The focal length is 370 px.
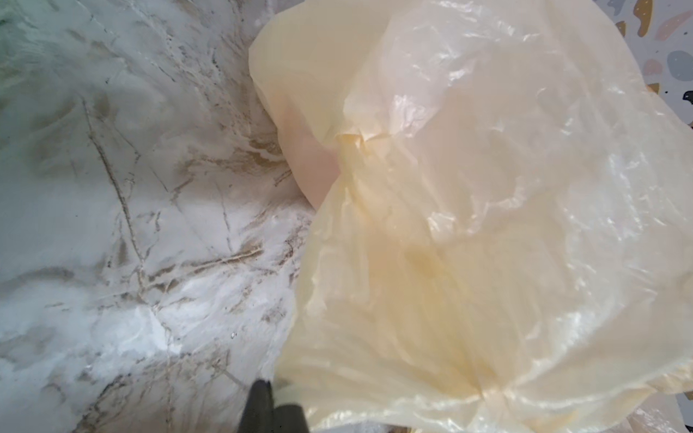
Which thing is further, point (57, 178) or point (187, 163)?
point (187, 163)

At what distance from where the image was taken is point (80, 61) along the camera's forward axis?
175 millimetres

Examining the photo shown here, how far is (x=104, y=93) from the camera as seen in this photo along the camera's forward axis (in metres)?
0.183

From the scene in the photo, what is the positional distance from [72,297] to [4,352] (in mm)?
33

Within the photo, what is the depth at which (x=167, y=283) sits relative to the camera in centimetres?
19.6

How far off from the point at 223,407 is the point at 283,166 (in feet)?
0.499

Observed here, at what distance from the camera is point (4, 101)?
148 millimetres

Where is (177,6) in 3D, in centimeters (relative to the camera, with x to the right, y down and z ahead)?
(-11.5, -13.4, 22.4)

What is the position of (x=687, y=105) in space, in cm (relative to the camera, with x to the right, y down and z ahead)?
(52.7, -17.0, 68.8)

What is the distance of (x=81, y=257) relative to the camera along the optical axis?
0.165 metres

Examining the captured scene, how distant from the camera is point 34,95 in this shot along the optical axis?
15.7 centimetres

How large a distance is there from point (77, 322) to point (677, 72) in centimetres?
88.4

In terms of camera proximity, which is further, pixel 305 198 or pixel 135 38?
pixel 305 198

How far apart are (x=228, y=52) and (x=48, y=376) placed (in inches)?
8.34

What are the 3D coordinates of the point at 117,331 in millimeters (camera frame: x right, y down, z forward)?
(-118, 56, 174)

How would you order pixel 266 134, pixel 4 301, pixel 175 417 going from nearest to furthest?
pixel 4 301
pixel 175 417
pixel 266 134

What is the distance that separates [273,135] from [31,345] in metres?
0.186

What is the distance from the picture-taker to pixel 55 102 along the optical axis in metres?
0.164

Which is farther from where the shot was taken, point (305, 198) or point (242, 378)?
point (305, 198)

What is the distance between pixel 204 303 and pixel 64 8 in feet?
0.581

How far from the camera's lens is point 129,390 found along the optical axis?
6.89 inches

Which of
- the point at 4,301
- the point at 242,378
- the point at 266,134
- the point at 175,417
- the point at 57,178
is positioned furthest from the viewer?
the point at 266,134

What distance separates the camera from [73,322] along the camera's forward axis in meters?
0.160
